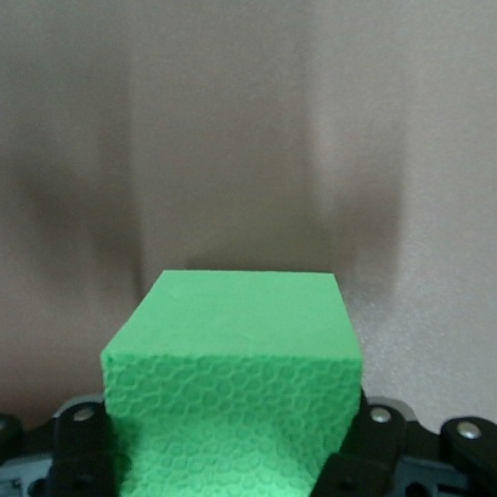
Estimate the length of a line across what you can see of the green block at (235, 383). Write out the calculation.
Physical size ~ 5.9 cm
Edges: (105, 383), (360, 383)
Size in pixels = 360 - 105 = 255 px
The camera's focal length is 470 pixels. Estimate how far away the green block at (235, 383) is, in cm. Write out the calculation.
Distance = focal length * physical size / size in pixels = 470 * 5.9 / 255 = 10.9 cm
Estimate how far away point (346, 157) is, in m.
0.158
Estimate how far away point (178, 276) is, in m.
0.159
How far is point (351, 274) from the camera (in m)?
0.167
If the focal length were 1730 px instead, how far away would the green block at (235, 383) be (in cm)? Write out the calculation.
Distance = focal length * physical size / size in pixels = 1730 * 5.9 / 255 = 40.0 cm
